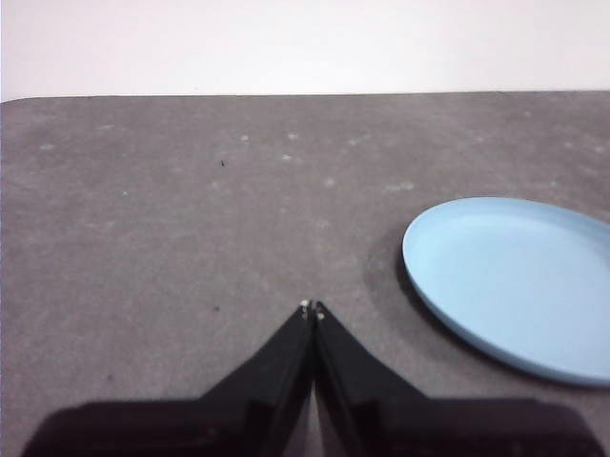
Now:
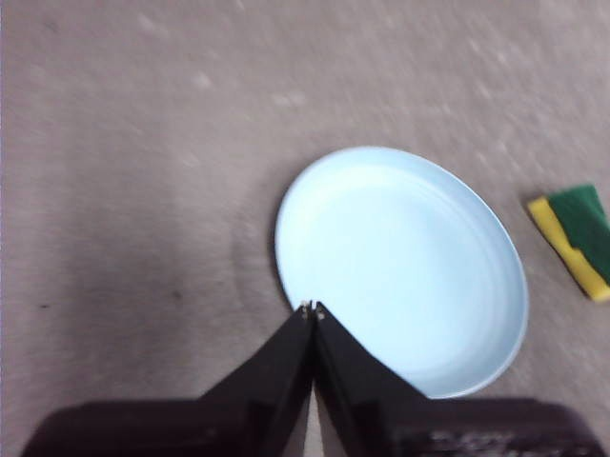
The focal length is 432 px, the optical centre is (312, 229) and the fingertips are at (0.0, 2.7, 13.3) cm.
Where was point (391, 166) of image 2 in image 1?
[502, 212]
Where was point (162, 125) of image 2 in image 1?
[301, 206]
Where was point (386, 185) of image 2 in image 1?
[503, 228]
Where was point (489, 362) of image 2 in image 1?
out of view
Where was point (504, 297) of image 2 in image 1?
out of view
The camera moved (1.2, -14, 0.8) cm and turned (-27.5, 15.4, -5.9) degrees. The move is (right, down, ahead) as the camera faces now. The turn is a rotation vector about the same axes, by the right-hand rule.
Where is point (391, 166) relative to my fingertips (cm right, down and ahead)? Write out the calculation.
Same point in image 1: (502, 212)
Lens distortion: small
Corrected for the turn = (502, 212) rotated by (27.5, -15.4, 5.9) degrees = (401, 9)
Parallax in y = 9 - 166 = -157 px
Pixels from centre = 9 - 229 = -220 px
Depth = (focal length * move down - pixels from centre * move ahead) / parallax = (432 * (-14) - (-220) * 0.8) / (-157) = (-6048 - (-176)) / (-157) = -5872 / (-157) = 37.4 cm
Right of the camera = (x - centre x) * depth / focal length = (391 - 312) * 37.4 / 432 = 6.8 cm
Down from the camera = (y - centre y) * depth / focal length = (166 - 229) * 37.4 / 432 = -5.5 cm
Offset = (right, down, depth) - fingertips = (6.8, -5.5, 37.4) - (0.0, 2.7, 13.3) = (6.8, -8.2, 24.1) cm
Between the fingers? no
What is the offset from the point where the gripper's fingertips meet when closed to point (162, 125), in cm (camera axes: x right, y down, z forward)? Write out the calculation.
Same point in image 1: (301, 206)
Lens distortion: small
Corrected for the turn = (301, 206) rotated by (27.5, -15.4, 5.9) degrees = (182, -43)
Parallax in y = -43 - 125 = -168 px
Pixels from centre = -43 - 229 = -272 px
Depth = (focal length * move down - pixels from centre * move ahead) / parallax = (432 * (-14) - (-272) * 0.8) / (-168) = (-6048 - (-217.6)) / (-168) = -5830.4 / (-168) = 34.7 cm
Right of the camera = (x - centre x) * depth / focal length = (162 - 312) * 34.7 / 432 = -12.0 cm
Down from the camera = (y - centre y) * depth / focal length = (125 - 229) * 34.7 / 432 = -8.4 cm
Offset = (right, down, depth) - fingertips = (-12.0, -8.4, 34.7) - (0.0, 2.7, 13.3) = (-12.0, -11.1, 21.4) cm
Between the fingers? no
